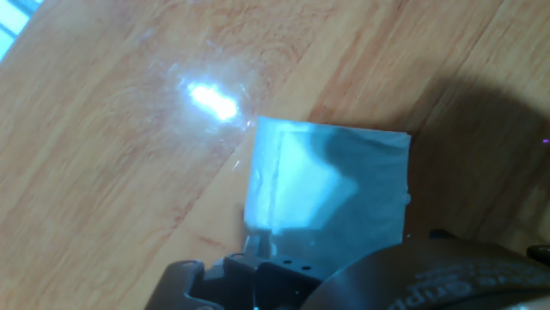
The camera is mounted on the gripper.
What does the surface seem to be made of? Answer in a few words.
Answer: wood
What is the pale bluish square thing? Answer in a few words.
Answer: a flat, folded-looking sheet or cloth
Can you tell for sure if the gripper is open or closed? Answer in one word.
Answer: no
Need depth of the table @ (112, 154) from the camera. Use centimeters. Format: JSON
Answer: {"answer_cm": 27.7}
